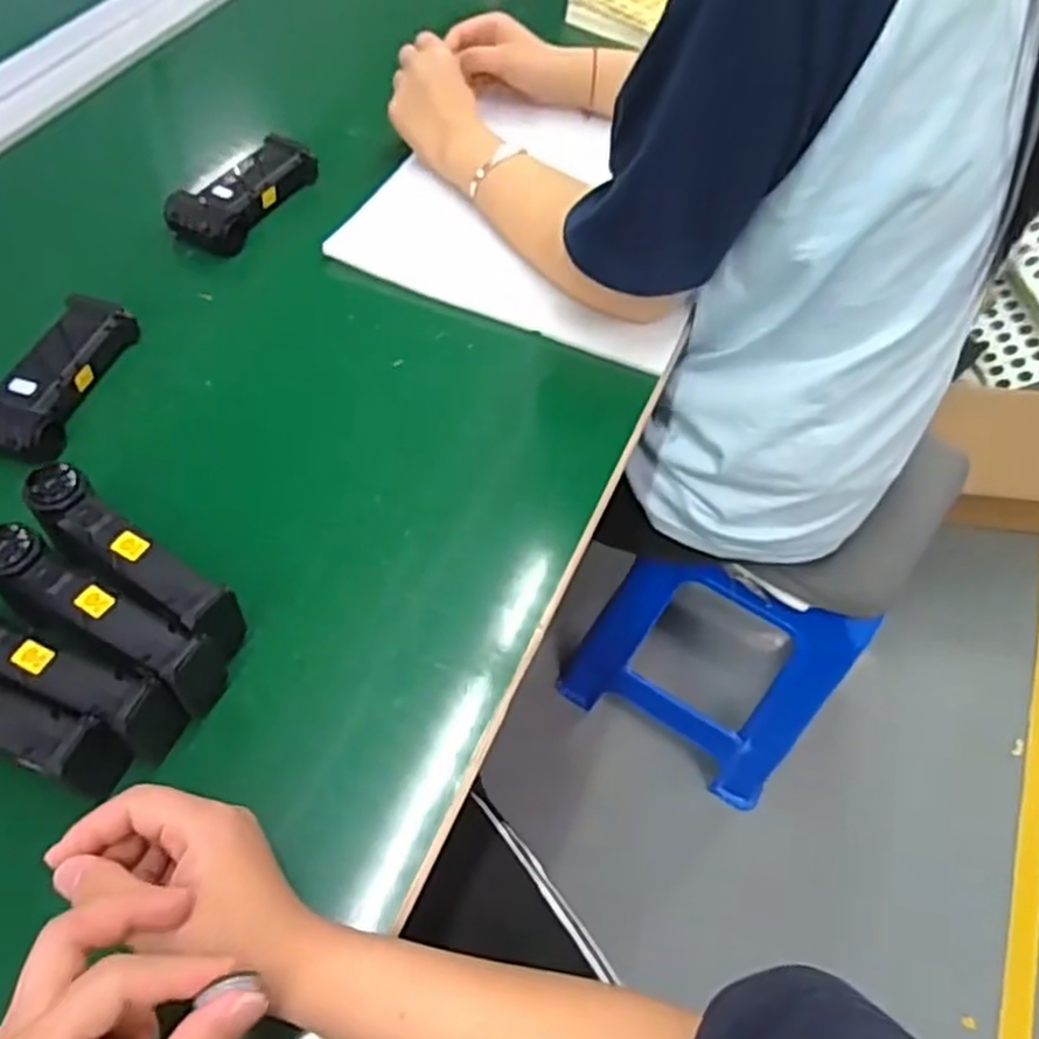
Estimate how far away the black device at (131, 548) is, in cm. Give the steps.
Endpoints: (28, 477), (241, 647)
True size ≈ 17.3 cm
Apparent size = √((241 − 28)² + (647 − 477)²) = 273 px
Focal length ≈ 780 px
Depth = focal length × true size / apparent size = 780 × 17.3 / 273 = 49.4 cm
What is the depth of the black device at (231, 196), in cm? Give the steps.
Endpoints: (184, 242), (293, 140)
True size ≈ 14.4 cm
Apparent size = √((293 − 184)² + (242 − 140)²) = 149 px
Depth = focal length × true size / apparent size = 780 × 14.4 / 149 = 75.4 cm
